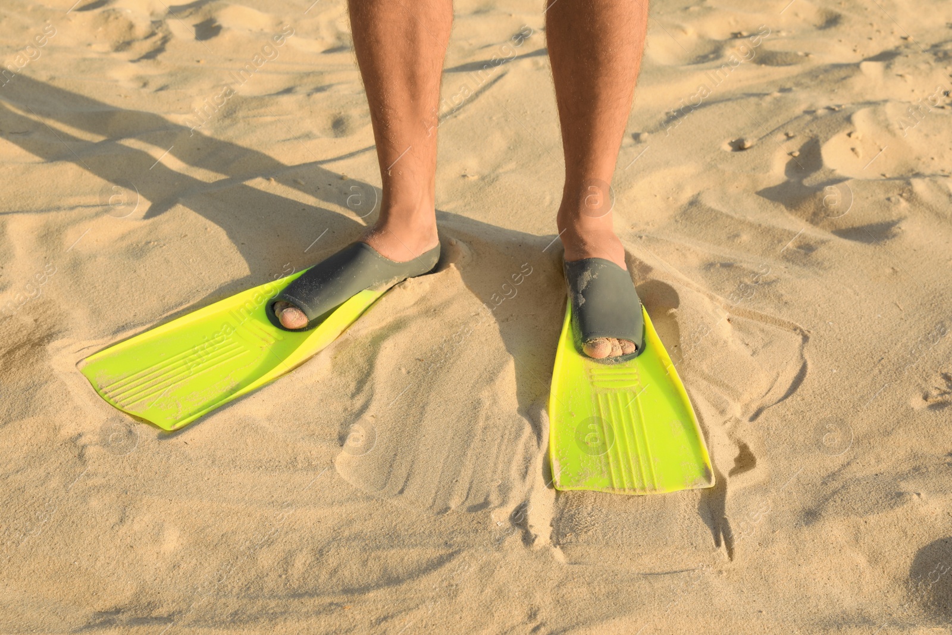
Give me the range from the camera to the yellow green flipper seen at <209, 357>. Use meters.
1.115 m
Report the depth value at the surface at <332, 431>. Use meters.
1.041 m
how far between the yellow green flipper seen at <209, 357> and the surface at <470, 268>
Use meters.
0.366 m
